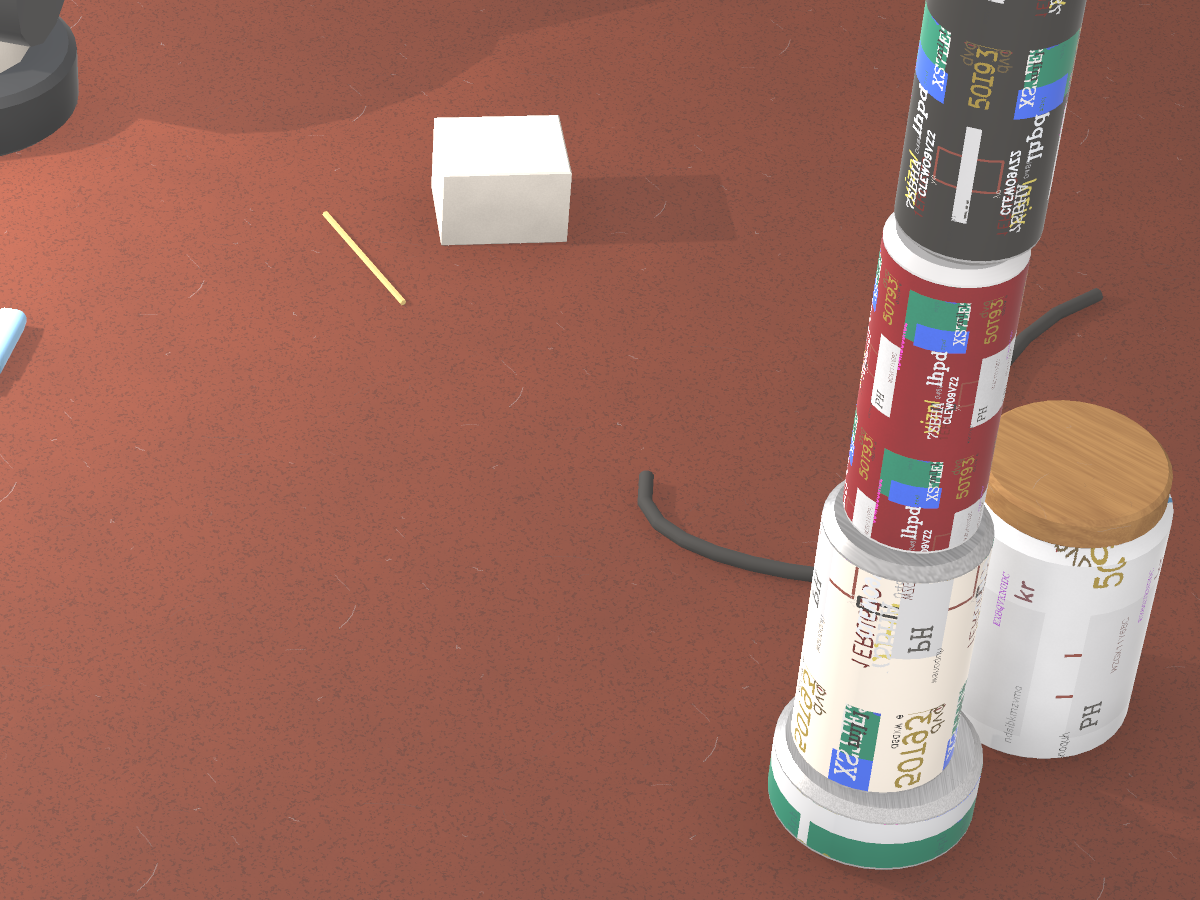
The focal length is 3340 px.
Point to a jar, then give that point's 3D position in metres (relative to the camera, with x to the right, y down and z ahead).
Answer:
(1066, 577), at (0.185, 0.051, 1.325)

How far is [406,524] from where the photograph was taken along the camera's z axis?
148.4 cm

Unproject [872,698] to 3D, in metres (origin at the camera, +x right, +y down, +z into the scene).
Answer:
(0.105, 0.096, 1.289)

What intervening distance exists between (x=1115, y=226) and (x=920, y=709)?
474mm

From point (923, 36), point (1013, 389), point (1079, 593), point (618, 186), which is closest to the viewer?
point (923, 36)

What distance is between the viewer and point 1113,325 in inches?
64.20

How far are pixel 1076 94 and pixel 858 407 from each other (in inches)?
23.55

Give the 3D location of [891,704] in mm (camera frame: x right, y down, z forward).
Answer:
(113, 98, 1290)

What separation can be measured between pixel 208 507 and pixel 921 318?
0.42 metres

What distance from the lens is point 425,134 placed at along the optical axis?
171.5cm

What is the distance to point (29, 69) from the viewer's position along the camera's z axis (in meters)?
1.68

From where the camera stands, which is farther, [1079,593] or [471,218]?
[471,218]

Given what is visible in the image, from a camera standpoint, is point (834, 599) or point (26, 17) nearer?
point (834, 599)

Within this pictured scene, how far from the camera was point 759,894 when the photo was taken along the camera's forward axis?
1329 millimetres

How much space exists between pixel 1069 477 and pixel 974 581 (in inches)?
3.55

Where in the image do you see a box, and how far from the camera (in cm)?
(500,180), 162.2 cm

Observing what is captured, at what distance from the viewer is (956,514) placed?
1.24 meters

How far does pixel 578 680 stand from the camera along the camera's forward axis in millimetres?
1416

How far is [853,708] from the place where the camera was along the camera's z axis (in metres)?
1.30
